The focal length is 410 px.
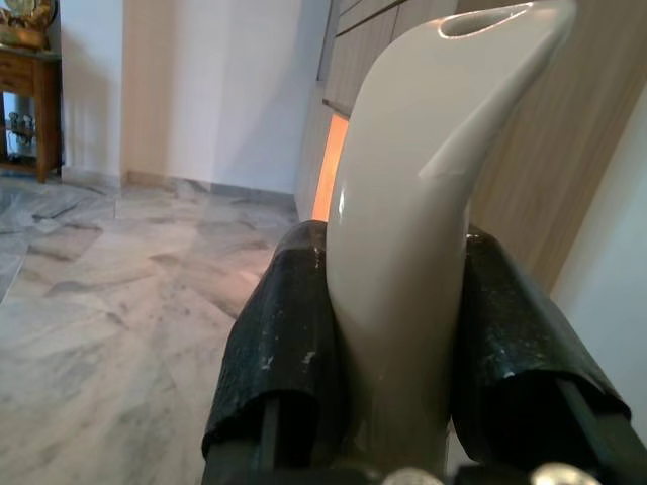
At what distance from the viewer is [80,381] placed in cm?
100.9

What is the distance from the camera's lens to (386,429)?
0.065 m

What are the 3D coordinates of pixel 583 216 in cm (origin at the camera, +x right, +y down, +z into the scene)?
(55.2, -4.6, 86.3)

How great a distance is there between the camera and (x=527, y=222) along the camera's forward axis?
2.811ft

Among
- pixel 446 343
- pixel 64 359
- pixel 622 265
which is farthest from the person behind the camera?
pixel 64 359

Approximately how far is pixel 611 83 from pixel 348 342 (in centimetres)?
95.8

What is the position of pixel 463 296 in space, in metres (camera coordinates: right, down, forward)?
(0.021, 0.009, 0.063)

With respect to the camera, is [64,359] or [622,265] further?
[64,359]

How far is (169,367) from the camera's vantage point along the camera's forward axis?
3.670ft

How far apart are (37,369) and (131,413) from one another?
0.949 ft

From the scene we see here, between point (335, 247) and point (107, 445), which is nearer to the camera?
point (335, 247)

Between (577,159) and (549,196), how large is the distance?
8.9cm

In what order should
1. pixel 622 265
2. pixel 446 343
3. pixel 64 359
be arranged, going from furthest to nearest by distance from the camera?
pixel 64 359, pixel 622 265, pixel 446 343

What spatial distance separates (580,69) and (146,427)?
1.174 m

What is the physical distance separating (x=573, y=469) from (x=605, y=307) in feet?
3.053

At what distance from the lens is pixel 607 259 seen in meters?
0.834

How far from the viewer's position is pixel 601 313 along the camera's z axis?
82.7cm

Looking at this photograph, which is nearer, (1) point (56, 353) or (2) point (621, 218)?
(2) point (621, 218)

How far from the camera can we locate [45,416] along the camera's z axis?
0.897 metres

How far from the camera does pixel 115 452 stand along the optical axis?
848mm

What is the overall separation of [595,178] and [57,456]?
1.230 meters

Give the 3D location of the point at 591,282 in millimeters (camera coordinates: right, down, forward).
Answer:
(567, 93, 859)

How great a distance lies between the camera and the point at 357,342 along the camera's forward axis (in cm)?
6.2
